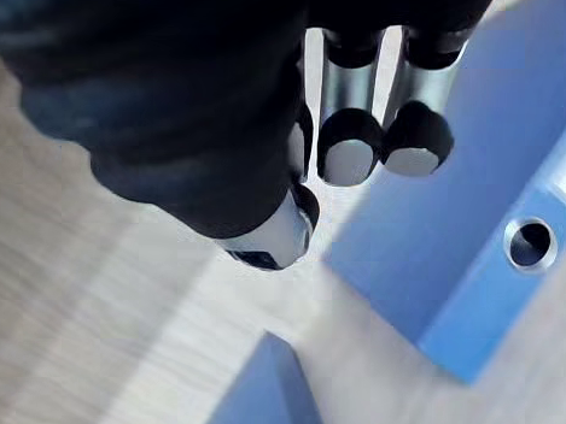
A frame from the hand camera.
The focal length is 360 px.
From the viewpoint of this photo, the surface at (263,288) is 38.9 cm away.
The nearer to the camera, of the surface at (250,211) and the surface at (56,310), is the surface at (250,211).
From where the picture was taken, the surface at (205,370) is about 39.5 cm away.
